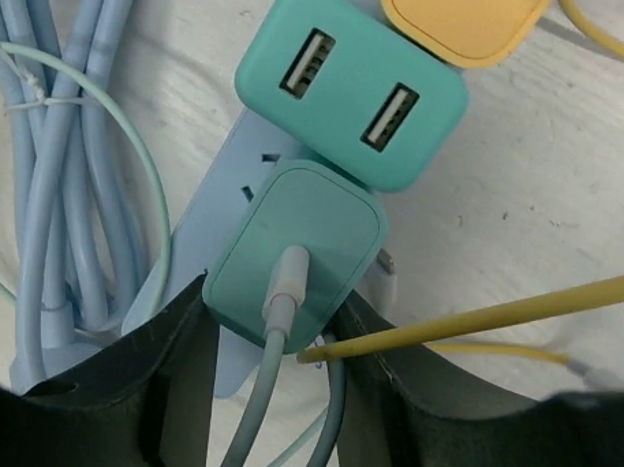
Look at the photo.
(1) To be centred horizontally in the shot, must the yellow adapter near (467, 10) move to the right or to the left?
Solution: left
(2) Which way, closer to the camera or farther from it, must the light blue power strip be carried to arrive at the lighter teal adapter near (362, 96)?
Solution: closer
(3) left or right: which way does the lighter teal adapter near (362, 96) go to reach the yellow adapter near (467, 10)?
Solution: right
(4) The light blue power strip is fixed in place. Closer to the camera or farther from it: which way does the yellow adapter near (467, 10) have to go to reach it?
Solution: farther
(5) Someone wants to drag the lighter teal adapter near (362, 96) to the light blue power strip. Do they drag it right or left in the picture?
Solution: left
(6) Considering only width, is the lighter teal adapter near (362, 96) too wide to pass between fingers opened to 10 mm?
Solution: yes
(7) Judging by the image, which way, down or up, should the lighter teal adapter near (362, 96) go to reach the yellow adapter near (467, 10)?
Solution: up
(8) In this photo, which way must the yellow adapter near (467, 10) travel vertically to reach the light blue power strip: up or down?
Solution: down
